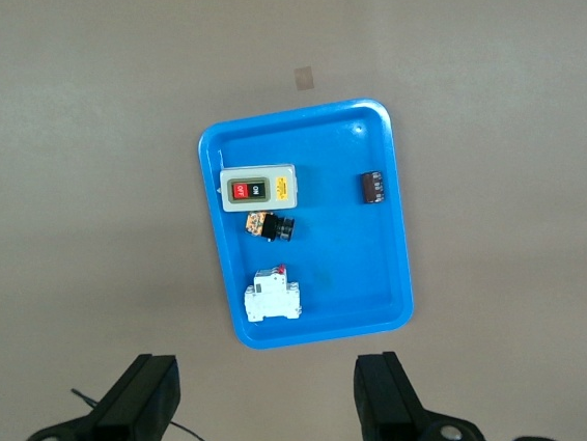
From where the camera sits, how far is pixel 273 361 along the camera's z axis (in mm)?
633

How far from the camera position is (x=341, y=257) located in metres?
0.600

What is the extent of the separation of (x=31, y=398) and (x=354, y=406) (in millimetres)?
530

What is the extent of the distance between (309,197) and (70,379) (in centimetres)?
48.9

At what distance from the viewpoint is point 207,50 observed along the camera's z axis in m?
0.555

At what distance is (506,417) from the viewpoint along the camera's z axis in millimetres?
640

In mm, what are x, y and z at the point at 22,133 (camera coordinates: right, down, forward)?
(-395, -127, 581)

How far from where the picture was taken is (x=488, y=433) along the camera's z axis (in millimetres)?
646

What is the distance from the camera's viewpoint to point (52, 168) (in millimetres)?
589

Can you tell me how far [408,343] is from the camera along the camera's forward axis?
0.622 m

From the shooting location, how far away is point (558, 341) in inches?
24.24

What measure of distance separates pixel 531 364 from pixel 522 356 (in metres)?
0.021

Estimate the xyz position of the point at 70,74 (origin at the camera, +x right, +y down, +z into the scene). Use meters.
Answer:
(-0.316, -0.207, 0.565)

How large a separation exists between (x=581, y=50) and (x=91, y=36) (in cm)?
67.2

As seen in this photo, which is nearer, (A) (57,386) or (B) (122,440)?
(B) (122,440)

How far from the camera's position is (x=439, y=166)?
0.574 metres

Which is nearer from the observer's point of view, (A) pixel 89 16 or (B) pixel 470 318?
(A) pixel 89 16

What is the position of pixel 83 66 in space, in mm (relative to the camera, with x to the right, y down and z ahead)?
(-296, -216, 563)

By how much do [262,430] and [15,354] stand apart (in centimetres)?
42.0

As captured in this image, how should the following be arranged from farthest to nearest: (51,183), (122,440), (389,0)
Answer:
(51,183) → (389,0) → (122,440)

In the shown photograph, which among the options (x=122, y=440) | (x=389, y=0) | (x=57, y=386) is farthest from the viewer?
(x=57, y=386)

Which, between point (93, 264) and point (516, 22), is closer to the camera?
point (516, 22)
